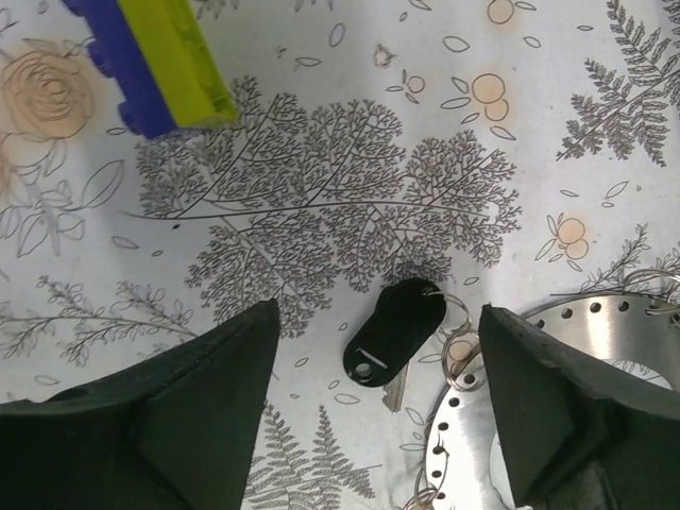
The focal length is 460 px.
Robot self-check: advance 0.054m in gripper direction; still short of the lime-and-blue block at (x=160, y=64)? Write 1 for yes and 0 for no. 0
